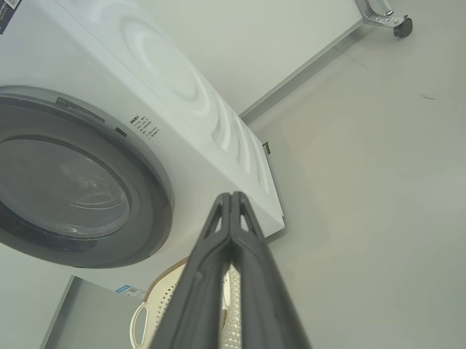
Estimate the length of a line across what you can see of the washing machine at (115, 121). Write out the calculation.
Actual span: about 66.4 cm
Edge pixels: (60, 266), (154, 23)
Apparent span = sqrt((154 - 60)^2 + (266 - 23)^2) = 261 px
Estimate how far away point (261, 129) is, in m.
1.118
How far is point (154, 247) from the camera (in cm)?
58.7
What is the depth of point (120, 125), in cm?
44.1
